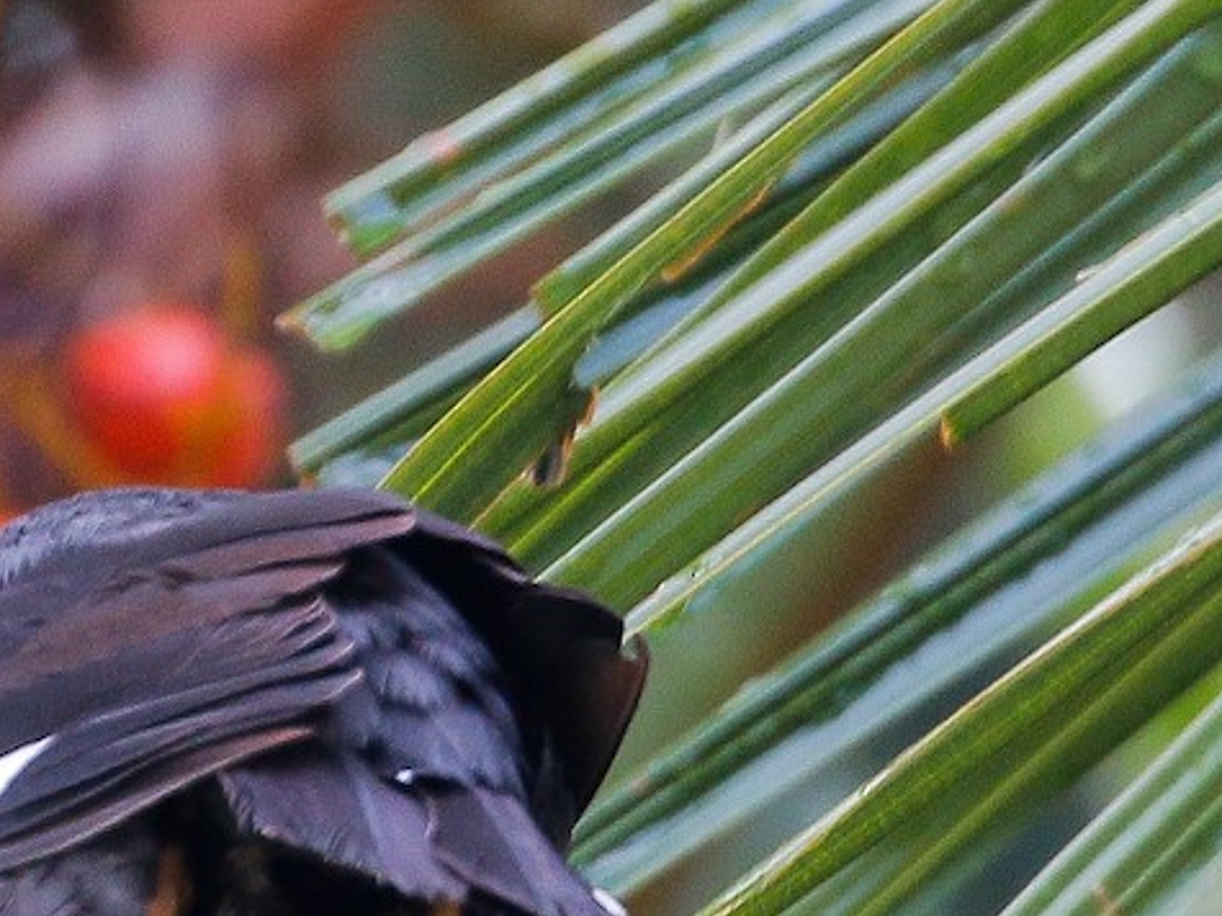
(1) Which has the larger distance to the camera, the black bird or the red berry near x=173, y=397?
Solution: red berry
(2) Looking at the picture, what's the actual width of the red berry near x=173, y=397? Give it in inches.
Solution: 1.3
